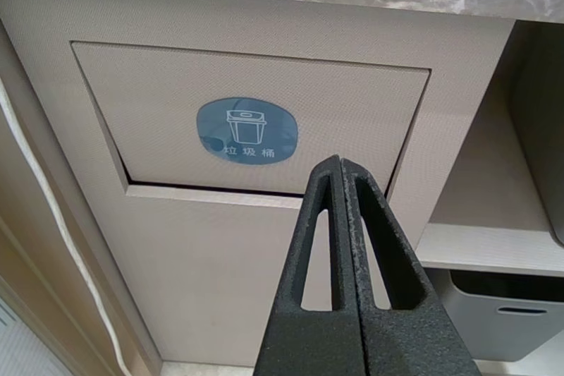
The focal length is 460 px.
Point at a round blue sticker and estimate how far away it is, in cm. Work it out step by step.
Pixel: (245, 126)
Edges: (197, 131), (297, 131)
Span in the image = 297 − 197 = 100 px
True span ≈ 9.8 cm
Distance from the camera = focal length × true span / span in the image = 460 × 9.8 / 100 = 45.1 cm
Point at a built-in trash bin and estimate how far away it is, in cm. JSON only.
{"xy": [512, 311], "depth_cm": 73.7}
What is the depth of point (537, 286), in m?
0.820
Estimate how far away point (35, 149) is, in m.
0.432
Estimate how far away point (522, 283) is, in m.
0.831
